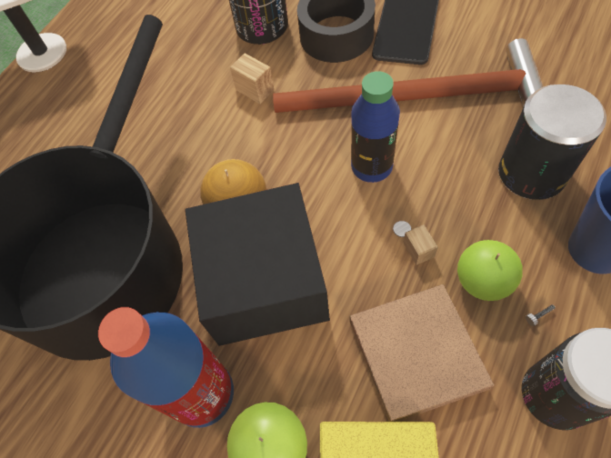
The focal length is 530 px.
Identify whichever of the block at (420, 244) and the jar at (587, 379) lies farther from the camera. the block
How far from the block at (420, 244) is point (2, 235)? about 0.451 m
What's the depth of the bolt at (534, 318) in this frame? about 0.529 m
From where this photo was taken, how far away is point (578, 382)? about 0.397 m
